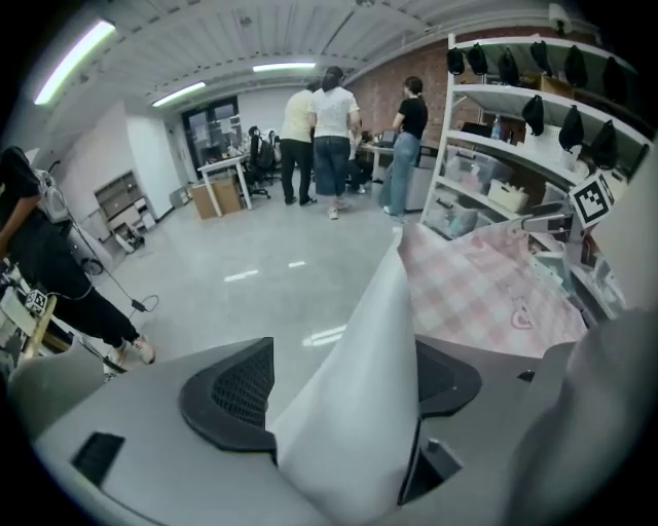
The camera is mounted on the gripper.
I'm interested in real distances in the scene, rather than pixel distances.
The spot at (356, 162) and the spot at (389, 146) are 58 cm apart.
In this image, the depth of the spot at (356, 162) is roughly 207 cm.
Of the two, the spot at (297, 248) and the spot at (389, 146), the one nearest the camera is the spot at (297, 248).
